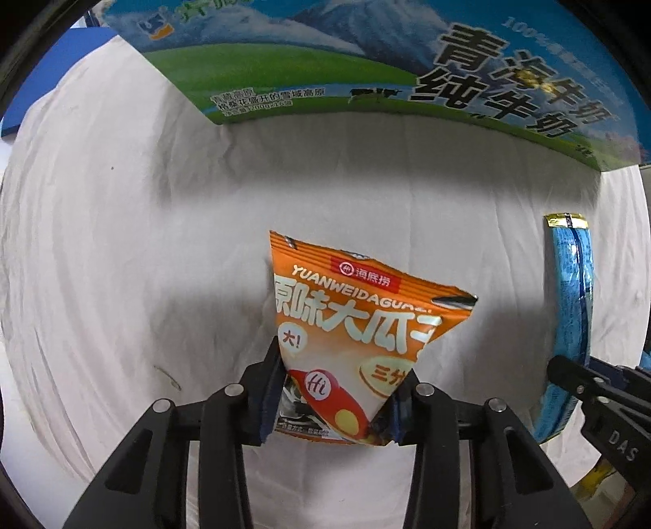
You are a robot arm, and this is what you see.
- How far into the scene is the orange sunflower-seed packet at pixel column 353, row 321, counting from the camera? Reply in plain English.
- The z-distance from the camera to the orange sunflower-seed packet at pixel column 353, row 321 is 7.7cm.
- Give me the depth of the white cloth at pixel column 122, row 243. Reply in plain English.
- The camera is separated from the white cloth at pixel column 122, row 243 by 11.6cm.
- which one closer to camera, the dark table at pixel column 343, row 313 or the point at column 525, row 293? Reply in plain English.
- This photo doesn't show any dark table.
